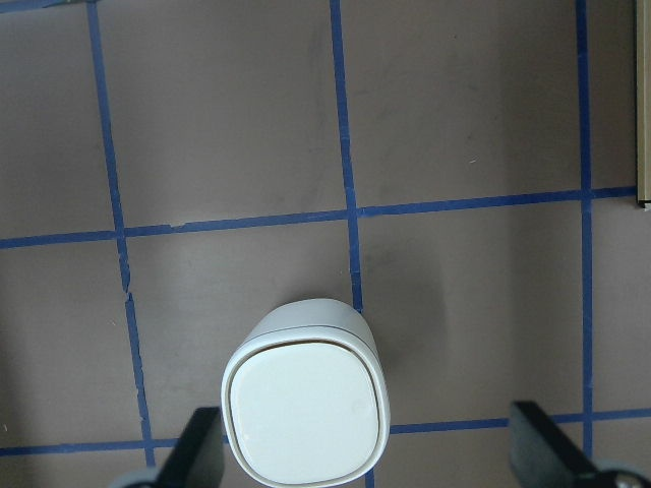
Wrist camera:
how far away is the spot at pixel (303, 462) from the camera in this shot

36.9 centimeters.

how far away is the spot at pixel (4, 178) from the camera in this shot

48.5 centimeters.

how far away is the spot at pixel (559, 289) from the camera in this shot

48.2 centimeters.

